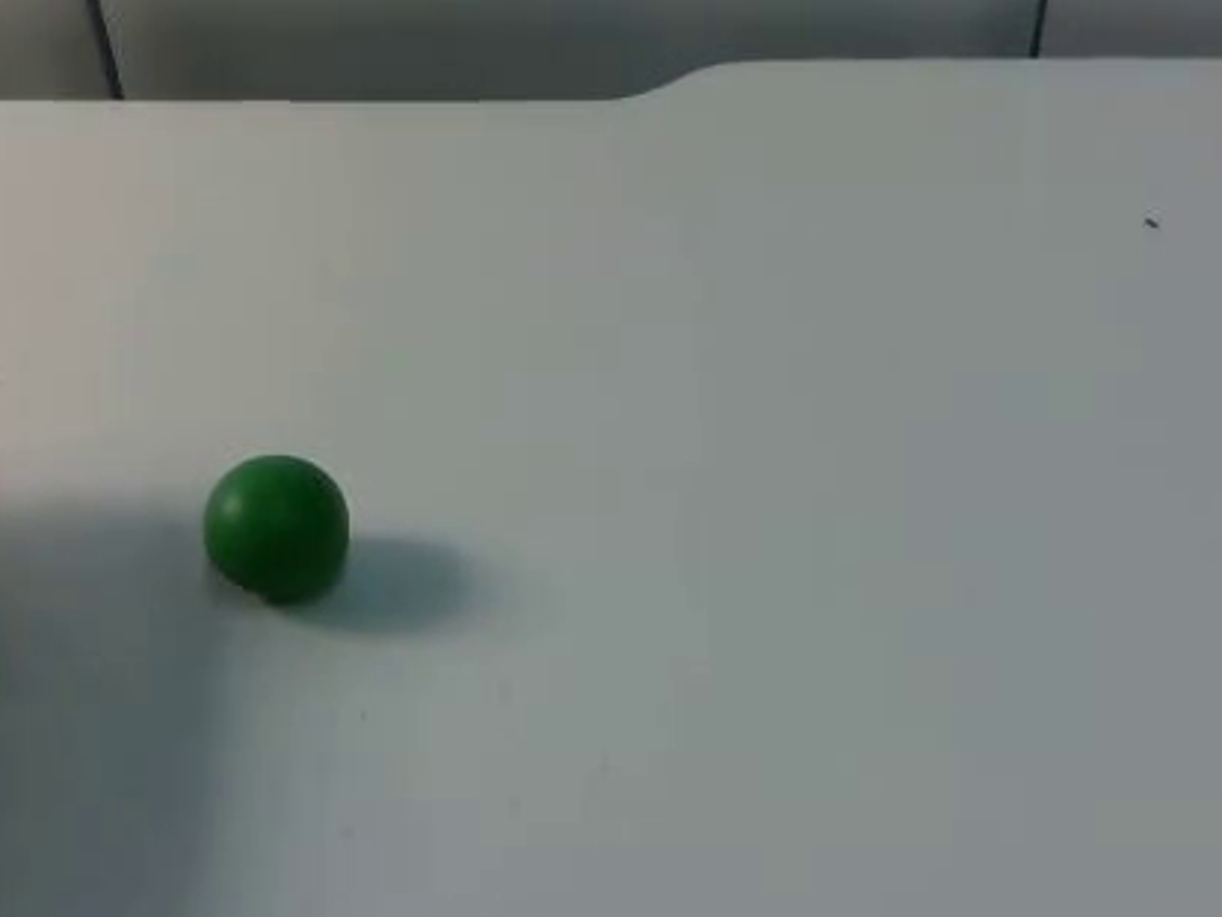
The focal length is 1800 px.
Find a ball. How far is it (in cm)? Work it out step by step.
Pixel: (279, 510)
Opposite edges: (276, 457), (276, 601)
Size in pixels = 601 - 457 = 144 px
True size ~ 4.4 cm
Depth = focal length * true size / size in pixels = 1800 * 4.4 / 144 = 55.0 cm
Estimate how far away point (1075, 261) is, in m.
0.642
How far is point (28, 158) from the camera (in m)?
0.738
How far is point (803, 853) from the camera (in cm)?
48.0
